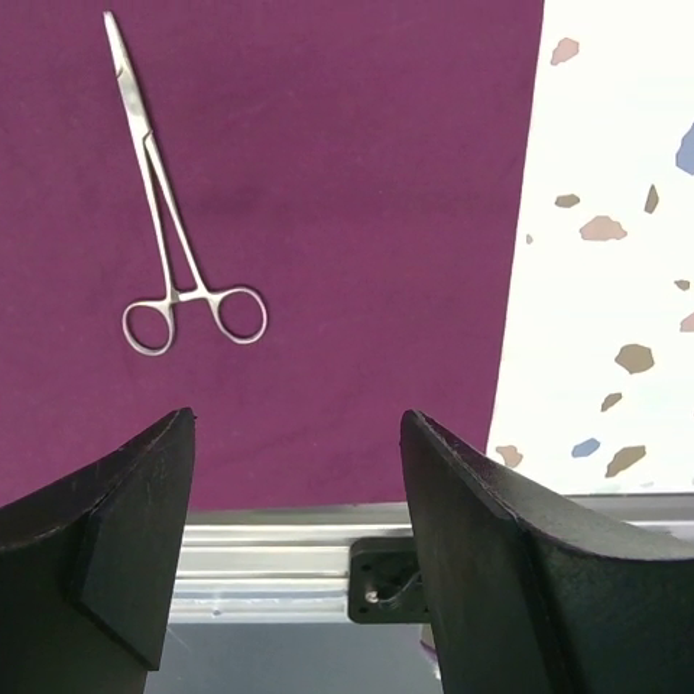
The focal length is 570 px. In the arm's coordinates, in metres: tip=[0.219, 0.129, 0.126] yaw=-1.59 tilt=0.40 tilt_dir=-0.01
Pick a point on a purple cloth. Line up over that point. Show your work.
Purple cloth: at (343, 136)
Where the gripper would land: (301, 274)
Error right in the image: about 0.017 m
Error up in the image: about 0.058 m
Image right, in the arm's axes = (cos(yaw), sin(yaw)) = (cos(-1.59), sin(-1.59)) = (-0.019, -1.000)
Image up, in the arm's axes = (-sin(yaw), cos(yaw)) = (1.000, -0.019)
Move = error right * image right + error up * image up = 0.017 * (-0.019, -1.000) + 0.058 * (1.000, -0.019) = (0.058, -0.018) m
New position = tip + move = (0.219, 0.129) + (0.058, -0.018) = (0.277, 0.111) m
Distance to move = sqrt(0.058^2 + (-0.018)^2) = 0.061 m
Lined up to begin with (within 0.02 m)? 0.061 >= 0.02, so no
